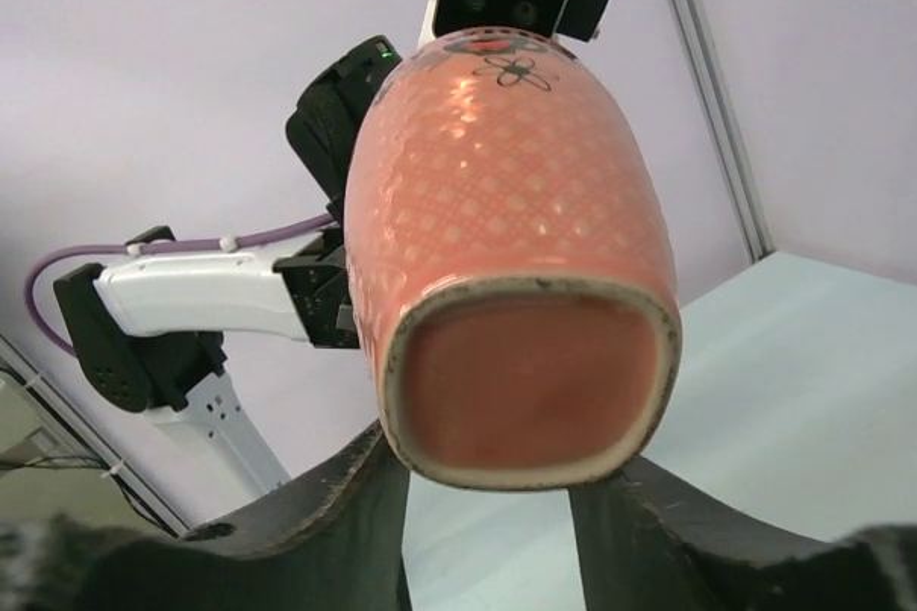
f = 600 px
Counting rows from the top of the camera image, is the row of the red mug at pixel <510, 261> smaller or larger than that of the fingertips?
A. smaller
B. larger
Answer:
A
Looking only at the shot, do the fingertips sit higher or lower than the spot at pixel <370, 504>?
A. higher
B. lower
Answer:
A
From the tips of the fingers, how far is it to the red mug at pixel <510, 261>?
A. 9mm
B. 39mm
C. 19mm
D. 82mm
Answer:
D
